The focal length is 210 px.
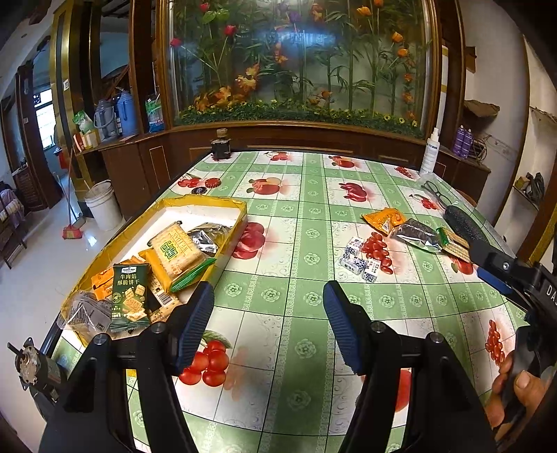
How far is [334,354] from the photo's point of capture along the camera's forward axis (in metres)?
0.192

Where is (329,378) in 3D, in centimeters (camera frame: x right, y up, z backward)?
(6.2, -15.0, -17.2)

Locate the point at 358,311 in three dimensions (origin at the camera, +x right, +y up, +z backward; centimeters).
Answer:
(4.1, -3.7, -8.6)

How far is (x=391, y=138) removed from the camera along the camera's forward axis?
1.118 m

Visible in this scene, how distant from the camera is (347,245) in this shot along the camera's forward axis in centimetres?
30.5

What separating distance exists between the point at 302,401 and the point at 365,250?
0.239 meters

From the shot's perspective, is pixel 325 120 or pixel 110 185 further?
pixel 110 185

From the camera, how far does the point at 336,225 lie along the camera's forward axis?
0.365 metres

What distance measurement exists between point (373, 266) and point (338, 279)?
0.054 m

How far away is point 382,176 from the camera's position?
21.09 inches

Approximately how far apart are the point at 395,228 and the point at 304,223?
0.167 metres

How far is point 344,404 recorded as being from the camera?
146mm

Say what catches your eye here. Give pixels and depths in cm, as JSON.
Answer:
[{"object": "dark green biscuit pack", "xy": [130, 301], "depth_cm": 20.1}, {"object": "table", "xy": [296, 348], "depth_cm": 20.1}, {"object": "yellow tray", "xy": [244, 209], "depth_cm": 33.3}, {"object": "pale cracker pack", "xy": [176, 253], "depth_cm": 23.8}]

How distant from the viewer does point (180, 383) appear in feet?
0.540

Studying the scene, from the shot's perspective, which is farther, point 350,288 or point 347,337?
point 350,288

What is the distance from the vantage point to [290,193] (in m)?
0.454

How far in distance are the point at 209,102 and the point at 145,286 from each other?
1336 mm

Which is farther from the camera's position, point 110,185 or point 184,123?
point 110,185
